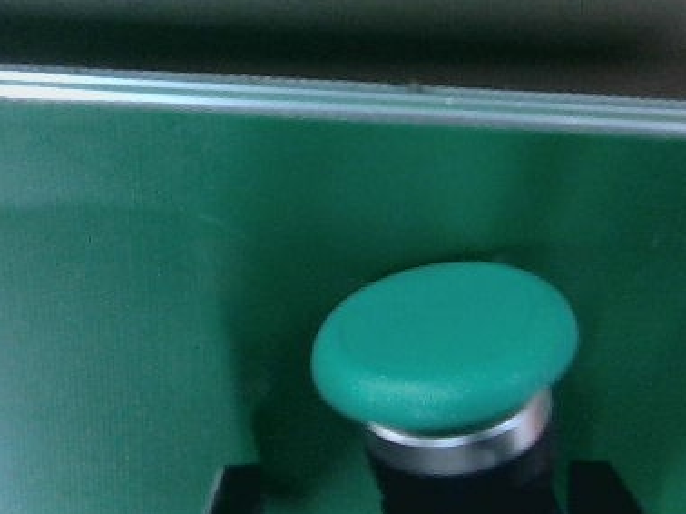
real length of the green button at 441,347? 4.2 centimeters.
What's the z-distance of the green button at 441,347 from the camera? 12.9 centimeters.
